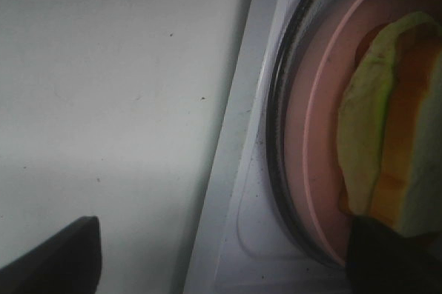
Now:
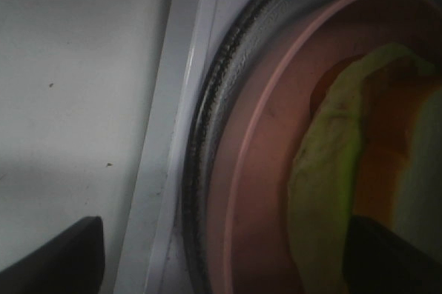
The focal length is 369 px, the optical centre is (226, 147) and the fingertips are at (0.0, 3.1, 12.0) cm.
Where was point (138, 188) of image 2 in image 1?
[228, 112]
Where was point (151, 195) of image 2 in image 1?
[241, 113]
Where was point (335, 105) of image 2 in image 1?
[376, 54]
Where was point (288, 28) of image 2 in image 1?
out of view
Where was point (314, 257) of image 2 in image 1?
[354, 164]
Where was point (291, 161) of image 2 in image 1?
[341, 93]
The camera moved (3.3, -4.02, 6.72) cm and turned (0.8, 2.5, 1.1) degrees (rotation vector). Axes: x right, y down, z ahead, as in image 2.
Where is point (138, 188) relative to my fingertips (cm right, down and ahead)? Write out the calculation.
Match in image 1: (228, 112)
Lens distortion: small
Without the rotation = (228, 112) rotated by (-0.8, -2.5, -1.1) degrees = (211, 117)
Disparity in x = 211 - 138 = 73 px
Pixels from centre = 211 - 226 = -15 px
Depth = (focal length · move right - pixels from centre · move ahead) / disparity = (369 · 3.3 - (-15) · 6.72) / 73 = (1217.7 - (-100.8)) / 73 = 1318.5 / 73 = 18.1 cm
Right of the camera = (x - centre x) · depth / focal length = (138 - 226) · 18.1 / 369 = -4.3 cm
Down from the camera = (y - centre y) · depth / focal length = (188 - 147) · 18.1 / 369 = 2.0 cm
Offset = (right, down, depth) - fingertips = (-4.3, 2.0, 18.1) - (0.0, 3.1, 12.0) = (-4.3, -1.1, 6.1) cm
Would closing now pinch that exact spot? no
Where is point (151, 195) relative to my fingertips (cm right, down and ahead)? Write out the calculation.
Match in image 1: (241, 113)
Lens distortion: small
Without the rotation = (241, 113) rotated by (-0.8, -2.5, -1.1) degrees = (224, 118)
Disparity in y = 118 - 195 = -77 px
Pixels from centre = 118 - 147 = -29 px
Depth = (focal length · move down - pixels from centre · move ahead) / disparity = (369 · (-4.02) - (-29) · 6.72) / (-77) = (-1483.38 - (-194.88)) / (-77) = -1288.5 / (-77) = 16.7 cm
Right of the camera = (x - centre x) · depth / focal length = (151 - 226) · 16.7 / 369 = -3.4 cm
Down from the camera = (y - centre y) · depth / focal length = (195 - 147) · 16.7 / 369 = 2.2 cm
Offset = (right, down, depth) - fingertips = (-3.4, 2.2, 16.7) - (0.0, 3.1, 12.0) = (-3.4, -0.9, 4.7) cm
Would closing now pinch that exact spot? no
